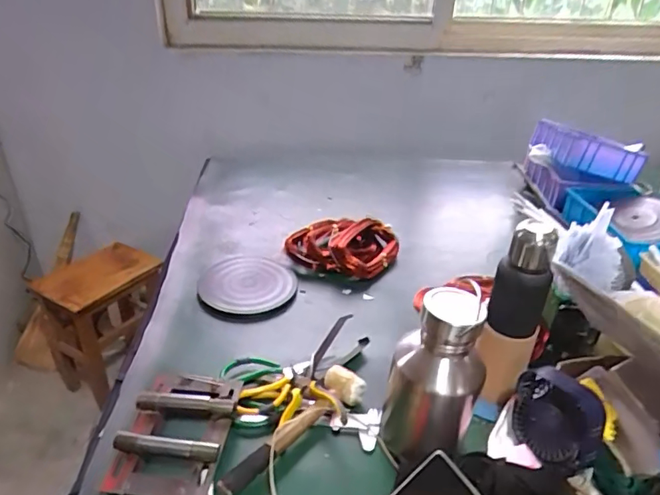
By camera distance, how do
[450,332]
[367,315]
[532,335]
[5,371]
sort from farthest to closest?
[5,371] > [367,315] > [532,335] > [450,332]

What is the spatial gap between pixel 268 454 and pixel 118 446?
198 mm

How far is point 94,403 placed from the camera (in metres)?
1.802

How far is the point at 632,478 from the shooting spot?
0.653m

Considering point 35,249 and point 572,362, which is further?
point 35,249

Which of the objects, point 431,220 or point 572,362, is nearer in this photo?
point 572,362

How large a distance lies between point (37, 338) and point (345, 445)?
1669mm

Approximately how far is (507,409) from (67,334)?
145.9 cm

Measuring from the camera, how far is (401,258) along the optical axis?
1180 mm

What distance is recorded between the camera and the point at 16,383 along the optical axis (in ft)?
6.180

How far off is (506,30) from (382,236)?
1014mm

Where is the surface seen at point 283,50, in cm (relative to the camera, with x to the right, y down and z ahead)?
(-16.7, -70.4, 182.0)

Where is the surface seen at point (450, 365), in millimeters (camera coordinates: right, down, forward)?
(153, 151, 647)

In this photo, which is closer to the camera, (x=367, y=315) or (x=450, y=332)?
(x=450, y=332)

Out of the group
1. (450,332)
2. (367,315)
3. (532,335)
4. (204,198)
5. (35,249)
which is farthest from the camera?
(35,249)

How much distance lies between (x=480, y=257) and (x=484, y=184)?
44.5 cm

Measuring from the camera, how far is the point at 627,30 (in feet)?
6.411

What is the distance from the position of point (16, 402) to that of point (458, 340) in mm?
1807

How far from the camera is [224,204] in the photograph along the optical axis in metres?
1.449

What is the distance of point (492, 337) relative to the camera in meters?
0.739

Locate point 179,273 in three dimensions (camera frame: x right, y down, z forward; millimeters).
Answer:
(-323, 55, 1093)

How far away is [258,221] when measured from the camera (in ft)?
4.163

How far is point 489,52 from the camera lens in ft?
6.087
